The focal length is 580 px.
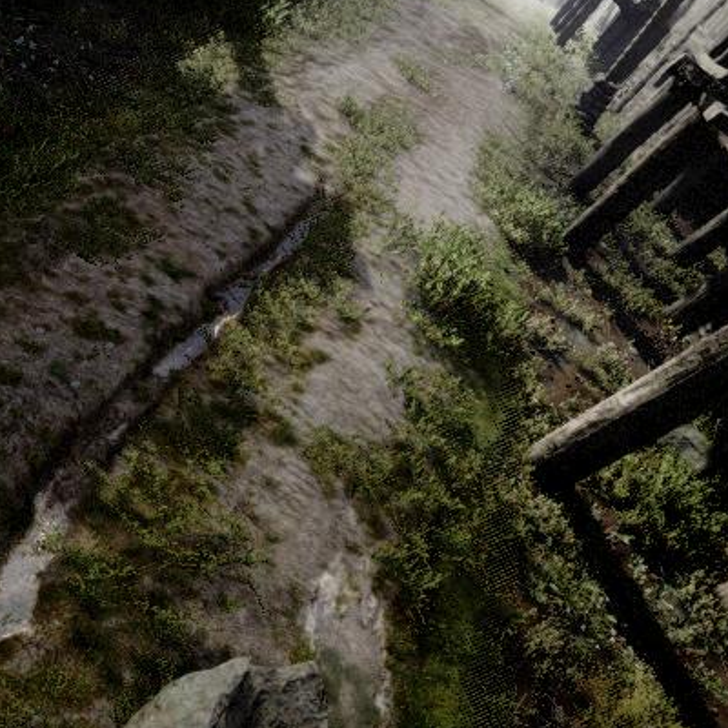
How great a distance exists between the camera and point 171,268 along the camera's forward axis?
4450 millimetres

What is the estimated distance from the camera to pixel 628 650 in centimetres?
462

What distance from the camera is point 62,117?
4793mm

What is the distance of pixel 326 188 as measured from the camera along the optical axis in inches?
250

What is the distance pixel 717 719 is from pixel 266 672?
366 cm

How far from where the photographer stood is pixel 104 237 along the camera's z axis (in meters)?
4.28

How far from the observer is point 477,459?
15.7 feet

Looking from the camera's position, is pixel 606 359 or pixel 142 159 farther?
pixel 606 359

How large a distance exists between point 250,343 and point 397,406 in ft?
4.16

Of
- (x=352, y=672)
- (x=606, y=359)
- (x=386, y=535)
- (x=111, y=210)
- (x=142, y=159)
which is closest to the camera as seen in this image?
(x=352, y=672)

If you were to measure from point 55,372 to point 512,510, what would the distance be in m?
3.57

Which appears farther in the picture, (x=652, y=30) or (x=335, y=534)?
(x=652, y=30)

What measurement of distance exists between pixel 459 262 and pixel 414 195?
61.3 inches

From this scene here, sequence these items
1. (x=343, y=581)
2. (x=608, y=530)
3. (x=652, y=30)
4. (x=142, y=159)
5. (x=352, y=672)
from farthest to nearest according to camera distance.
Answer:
(x=652, y=30) → (x=608, y=530) → (x=142, y=159) → (x=343, y=581) → (x=352, y=672)

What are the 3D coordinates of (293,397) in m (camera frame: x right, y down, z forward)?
(-0.51, 0.22, 4.25)

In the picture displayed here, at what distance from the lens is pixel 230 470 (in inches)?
144

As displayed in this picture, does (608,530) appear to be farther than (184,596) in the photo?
Yes

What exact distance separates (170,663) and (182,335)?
2.10 meters

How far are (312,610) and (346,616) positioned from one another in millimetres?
220

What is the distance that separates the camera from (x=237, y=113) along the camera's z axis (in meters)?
6.30

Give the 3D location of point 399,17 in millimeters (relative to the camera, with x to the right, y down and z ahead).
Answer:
(792, -7773, 12278)

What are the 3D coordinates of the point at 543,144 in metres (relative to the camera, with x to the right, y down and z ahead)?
(3.60, -4.45, 11.44)

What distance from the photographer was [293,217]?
5.70m
